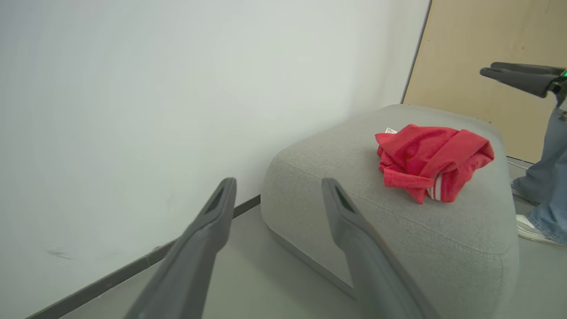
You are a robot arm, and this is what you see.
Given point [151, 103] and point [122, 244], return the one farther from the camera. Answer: point [122, 244]
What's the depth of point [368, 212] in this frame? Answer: 46.8 centimeters
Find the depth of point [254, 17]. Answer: 63.1 centimeters
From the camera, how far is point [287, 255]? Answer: 76.4 centimeters
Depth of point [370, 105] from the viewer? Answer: 154.2 centimeters
